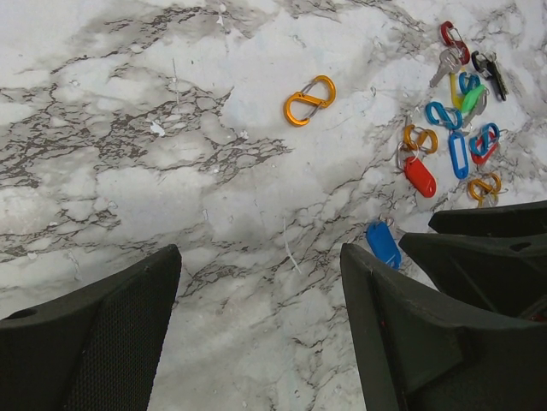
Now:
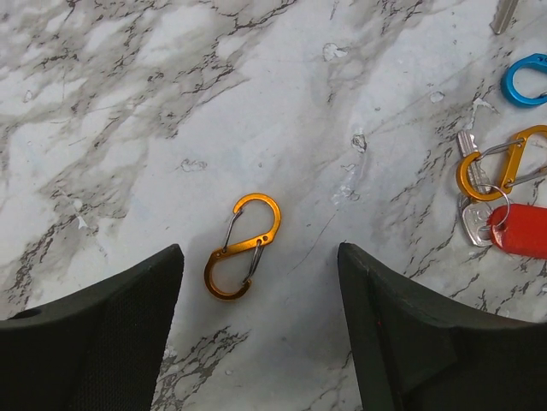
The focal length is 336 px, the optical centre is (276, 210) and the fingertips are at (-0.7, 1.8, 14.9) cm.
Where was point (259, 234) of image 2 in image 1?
[321, 99]
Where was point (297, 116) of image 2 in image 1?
[354, 58]
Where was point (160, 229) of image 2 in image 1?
[267, 60]
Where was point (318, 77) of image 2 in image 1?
[368, 48]
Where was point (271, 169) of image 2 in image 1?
[334, 73]
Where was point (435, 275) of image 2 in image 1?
[380, 171]
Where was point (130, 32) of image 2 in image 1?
out of view
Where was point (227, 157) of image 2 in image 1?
[317, 51]
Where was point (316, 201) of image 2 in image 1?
[347, 104]
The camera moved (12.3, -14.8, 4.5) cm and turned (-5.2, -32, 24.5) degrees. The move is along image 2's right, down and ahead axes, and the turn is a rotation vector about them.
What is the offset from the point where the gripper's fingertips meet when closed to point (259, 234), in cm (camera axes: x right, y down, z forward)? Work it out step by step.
Match in image 1: (321, 99)
Lens distortion: small
With the camera's turn undone = (321, 99) rotated by (5.2, 32, -24.5) degrees = (472, -24)
Shift in y = -24 - 234 = -258 px
Pixels from centre = -24 - 210 = -234 px
Depth = (focal length * move down - pixels from centre * move ahead) / shift = (336 * (-14.8) - (-234) * 4.5) / (-258) = (-4972.8 - (-1053)) / (-258) = -3919.8 / (-258) = 15.2 cm
Right of the camera = (x - centre x) * depth / focal length = (259 - 276) * 15.2 / 336 = -0.8 cm
Down from the camera = (y - centre y) * depth / focal length = (234 - 210) * 15.2 / 336 = 1.1 cm
Offset = (right, down, depth) - fingertips = (-0.8, 1.1, 15.2) - (-0.7, 1.8, 14.9) = (-0.1, -0.7, 0.3) cm
Between the fingers? maybe
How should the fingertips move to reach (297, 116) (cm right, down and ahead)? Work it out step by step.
Match in image 1: (354, 58)
Lens distortion: small
With the camera's turn undone = (354, 58) rotated by (5.2, 32, -24.5) degrees = (496, -106)
Shift in y = -106 - 116 = -222 px
Pixels from centre = -106 - 210 = -316 px
Depth = (focal length * move down - pixels from centre * move ahead) / shift = (336 * (-14.8) - (-316) * 4.5) / (-222) = (-4972.8 - (-1422)) / (-222) = -3550.8 / (-222) = 16.0 cm
Right of the camera = (x - centre x) * depth / focal length = (297 - 276) * 16.0 / 336 = 1.0 cm
Down from the camera = (y - centre y) * depth / focal length = (116 - 210) * 16.0 / 336 = -4.5 cm
Offset = (right, down, depth) - fingertips = (1.0, -4.5, 16.0) - (-0.7, 1.8, 14.9) = (1.7, -6.3, 1.1) cm
Between the fingers? no
